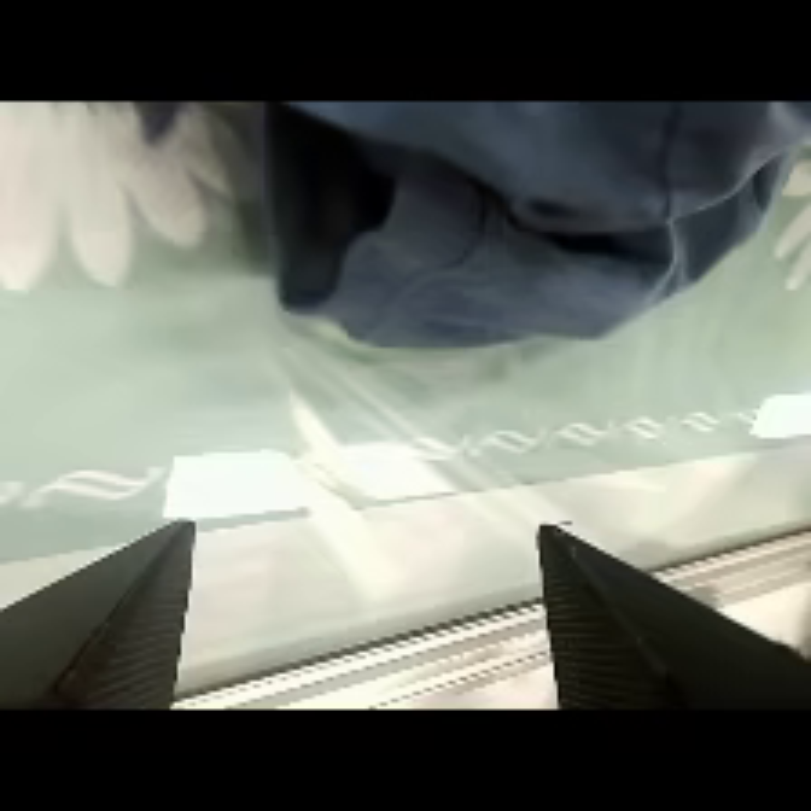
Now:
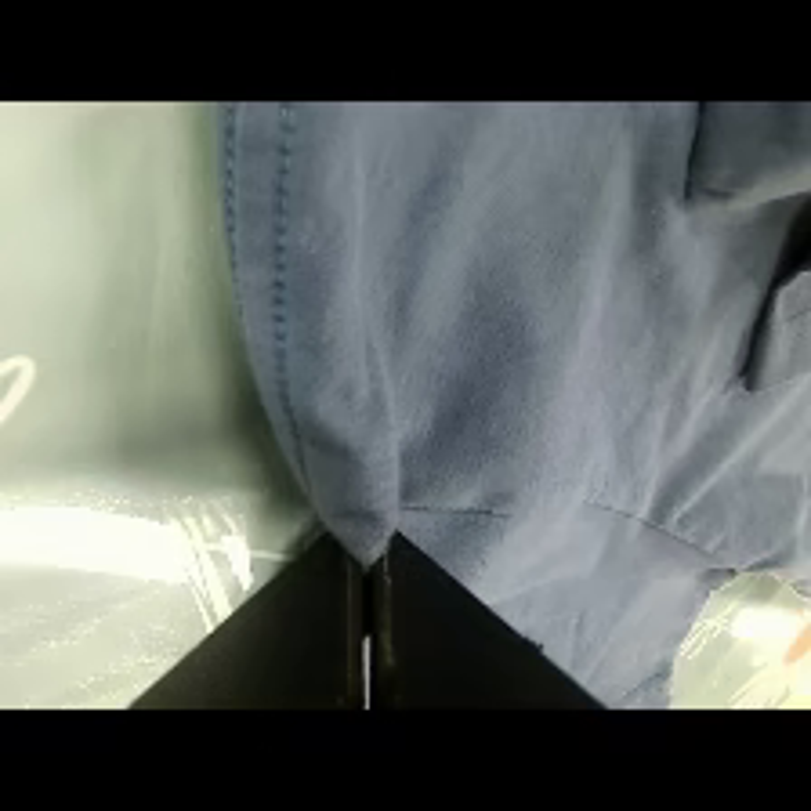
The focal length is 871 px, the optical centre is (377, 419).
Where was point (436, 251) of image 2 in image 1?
out of view
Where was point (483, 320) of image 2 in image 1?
out of view
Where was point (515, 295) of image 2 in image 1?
out of view
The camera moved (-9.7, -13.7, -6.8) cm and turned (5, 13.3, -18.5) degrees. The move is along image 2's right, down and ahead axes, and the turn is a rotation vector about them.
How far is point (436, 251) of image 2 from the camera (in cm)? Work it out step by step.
Same point in image 1: out of view, so can't triangulate
Depth ~ 15.0 cm
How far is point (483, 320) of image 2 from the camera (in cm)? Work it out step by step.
Same point in image 1: out of view, so can't triangulate
Depth ~ 16.6 cm
